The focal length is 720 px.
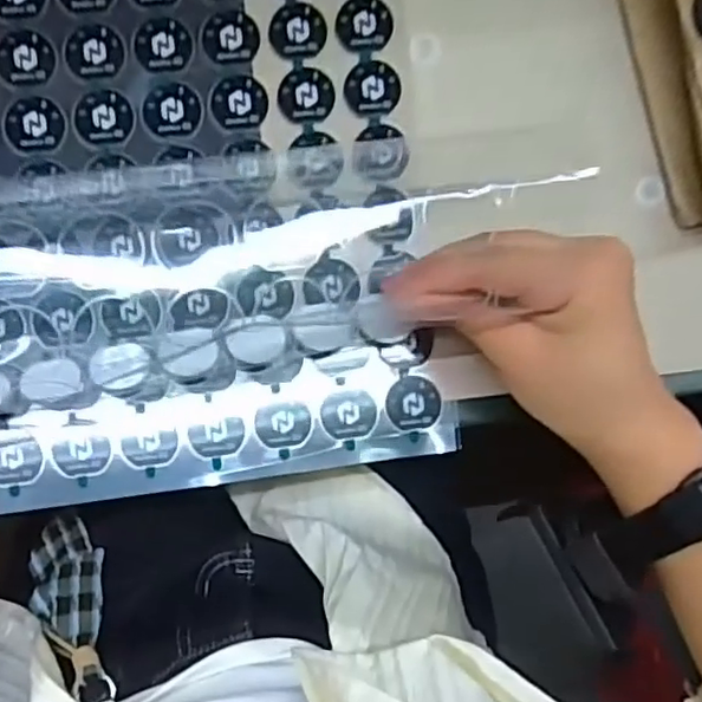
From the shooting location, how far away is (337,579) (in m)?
0.355

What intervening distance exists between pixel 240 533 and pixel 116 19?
27.5 centimetres

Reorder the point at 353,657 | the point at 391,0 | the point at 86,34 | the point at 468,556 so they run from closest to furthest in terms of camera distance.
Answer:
the point at 353,657, the point at 86,34, the point at 391,0, the point at 468,556

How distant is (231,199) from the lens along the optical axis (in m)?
0.328

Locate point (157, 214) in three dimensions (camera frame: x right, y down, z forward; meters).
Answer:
(-0.084, -0.056, 0.318)

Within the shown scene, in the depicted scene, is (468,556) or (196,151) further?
(468,556)

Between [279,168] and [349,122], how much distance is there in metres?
0.037

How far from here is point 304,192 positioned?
33.5 cm

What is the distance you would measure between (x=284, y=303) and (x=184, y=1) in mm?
135

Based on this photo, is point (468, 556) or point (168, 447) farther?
point (468, 556)

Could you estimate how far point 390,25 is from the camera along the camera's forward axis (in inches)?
14.10

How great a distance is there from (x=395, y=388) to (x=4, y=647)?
0.271 m

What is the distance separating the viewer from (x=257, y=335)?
12.36 inches

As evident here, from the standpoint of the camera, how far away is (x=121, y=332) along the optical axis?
30.5 centimetres

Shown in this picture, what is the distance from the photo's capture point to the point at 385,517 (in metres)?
0.432

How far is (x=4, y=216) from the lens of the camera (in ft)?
0.992

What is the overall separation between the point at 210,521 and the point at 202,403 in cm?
15.7

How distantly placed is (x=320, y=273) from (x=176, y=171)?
7.5cm

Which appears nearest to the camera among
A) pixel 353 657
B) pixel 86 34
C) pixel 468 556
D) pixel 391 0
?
pixel 353 657

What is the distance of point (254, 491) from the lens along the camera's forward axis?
451 mm

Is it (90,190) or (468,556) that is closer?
(90,190)

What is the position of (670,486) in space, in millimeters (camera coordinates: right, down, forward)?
(121, 55, 299)

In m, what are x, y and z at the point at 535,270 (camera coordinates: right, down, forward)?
(0.065, -0.026, 0.293)
